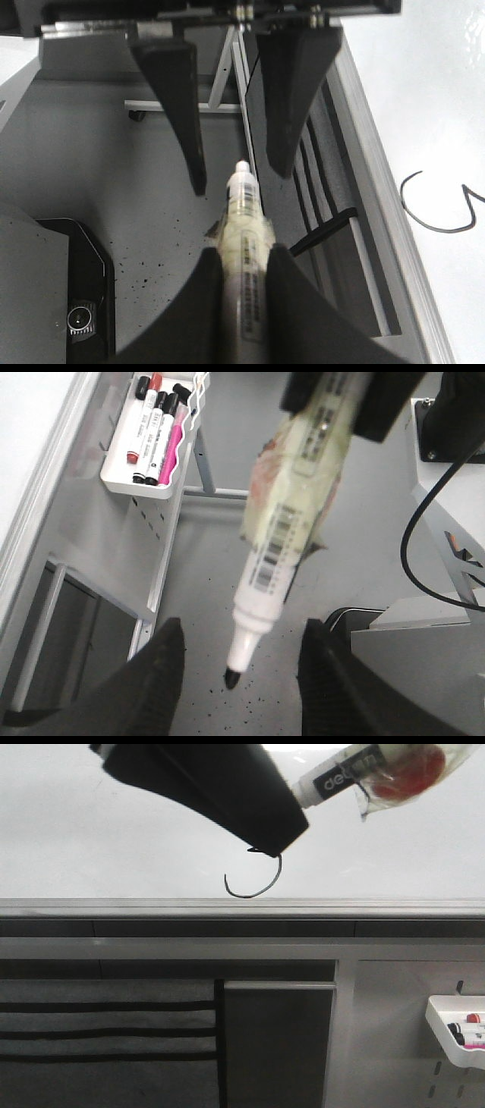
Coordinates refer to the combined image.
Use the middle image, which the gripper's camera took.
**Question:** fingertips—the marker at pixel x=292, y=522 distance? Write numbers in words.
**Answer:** four centimetres

